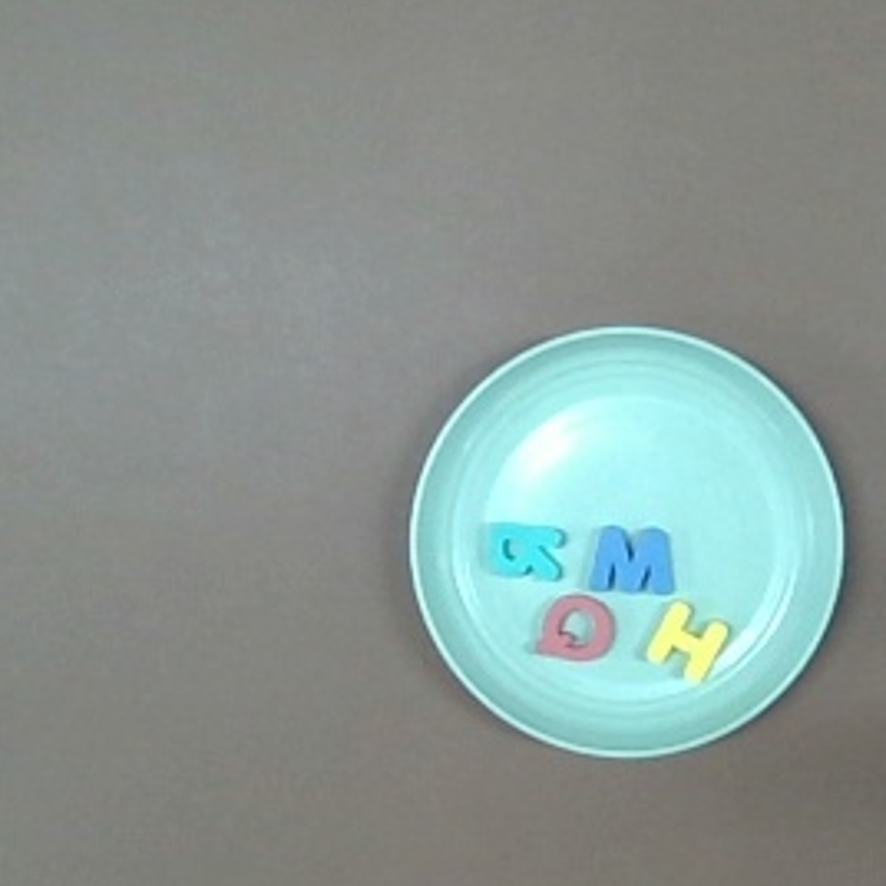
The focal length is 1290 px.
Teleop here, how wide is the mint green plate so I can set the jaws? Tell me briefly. My estimate is 199 millimetres.
